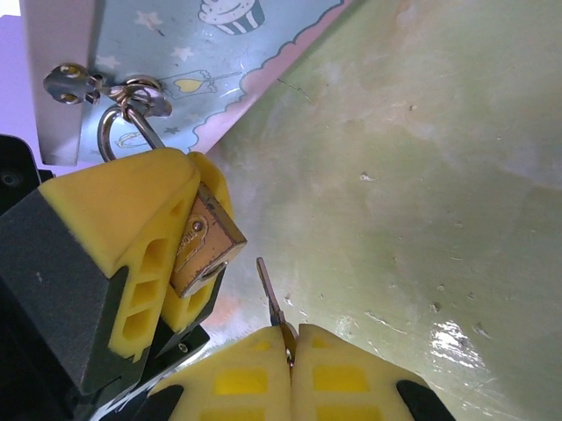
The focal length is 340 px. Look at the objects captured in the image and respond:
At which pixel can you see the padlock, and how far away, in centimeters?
(206, 246), 10.3 centimeters

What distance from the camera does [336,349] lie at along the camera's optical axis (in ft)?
0.252

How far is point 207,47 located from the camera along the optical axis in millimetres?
105

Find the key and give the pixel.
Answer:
(270, 299)

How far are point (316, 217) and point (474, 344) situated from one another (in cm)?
6.8

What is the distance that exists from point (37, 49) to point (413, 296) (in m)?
0.125

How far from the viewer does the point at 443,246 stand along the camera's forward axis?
0.093 metres

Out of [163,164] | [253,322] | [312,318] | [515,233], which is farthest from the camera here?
[253,322]

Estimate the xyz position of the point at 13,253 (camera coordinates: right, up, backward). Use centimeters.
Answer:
(-7.7, -1.2, -9.7)

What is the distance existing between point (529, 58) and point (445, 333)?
0.071 m

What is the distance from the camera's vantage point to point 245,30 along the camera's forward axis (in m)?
0.101

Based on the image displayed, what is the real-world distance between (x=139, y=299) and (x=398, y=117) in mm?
92

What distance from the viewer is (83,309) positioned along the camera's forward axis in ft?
0.290

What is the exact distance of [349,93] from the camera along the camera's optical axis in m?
0.115

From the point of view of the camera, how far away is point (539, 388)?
77 millimetres

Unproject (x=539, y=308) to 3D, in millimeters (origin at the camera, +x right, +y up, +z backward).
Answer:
(57, -22, -75)

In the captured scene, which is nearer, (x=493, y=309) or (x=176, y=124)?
(x=493, y=309)

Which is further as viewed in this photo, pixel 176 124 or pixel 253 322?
pixel 253 322

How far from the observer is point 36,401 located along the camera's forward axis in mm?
100
